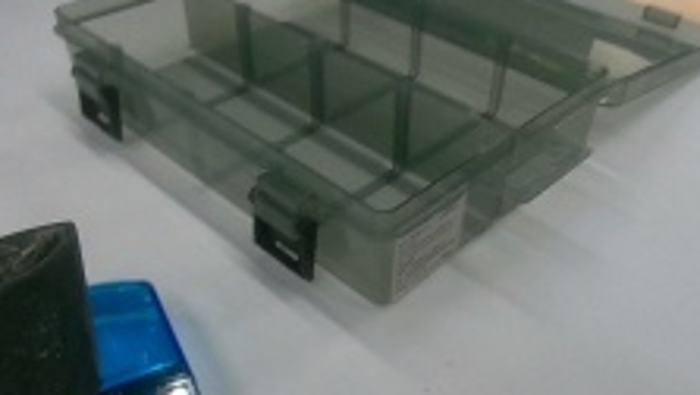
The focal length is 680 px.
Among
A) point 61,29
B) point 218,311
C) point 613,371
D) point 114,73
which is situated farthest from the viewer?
point 61,29

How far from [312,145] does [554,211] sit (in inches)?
4.07

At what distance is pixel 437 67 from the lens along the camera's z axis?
0.331 meters

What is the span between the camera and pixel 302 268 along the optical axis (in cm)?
22.0

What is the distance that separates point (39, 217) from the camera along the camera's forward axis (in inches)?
10.13

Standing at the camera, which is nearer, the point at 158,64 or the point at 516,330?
the point at 516,330

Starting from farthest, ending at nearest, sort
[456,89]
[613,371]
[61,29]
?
[456,89] > [61,29] > [613,371]

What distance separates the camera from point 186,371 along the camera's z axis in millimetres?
175

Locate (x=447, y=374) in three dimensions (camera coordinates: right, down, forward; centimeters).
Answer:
(2.9, 5.2, 19.6)

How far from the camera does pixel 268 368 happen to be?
7.83 inches

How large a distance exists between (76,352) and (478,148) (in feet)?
0.601

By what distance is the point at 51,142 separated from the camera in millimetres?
298

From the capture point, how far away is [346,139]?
0.972ft

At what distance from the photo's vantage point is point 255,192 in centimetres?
22.4

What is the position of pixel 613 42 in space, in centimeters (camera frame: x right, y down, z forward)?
(14.4, -8.4, 37.3)

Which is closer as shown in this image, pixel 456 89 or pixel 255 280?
pixel 255 280

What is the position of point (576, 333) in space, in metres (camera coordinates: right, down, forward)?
(0.072, 0.043, 0.210)

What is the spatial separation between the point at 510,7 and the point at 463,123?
0.632ft

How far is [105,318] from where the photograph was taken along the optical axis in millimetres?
193

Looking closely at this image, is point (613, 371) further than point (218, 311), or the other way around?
point (218, 311)

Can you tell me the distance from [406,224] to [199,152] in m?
0.097

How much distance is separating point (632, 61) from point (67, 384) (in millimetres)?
343
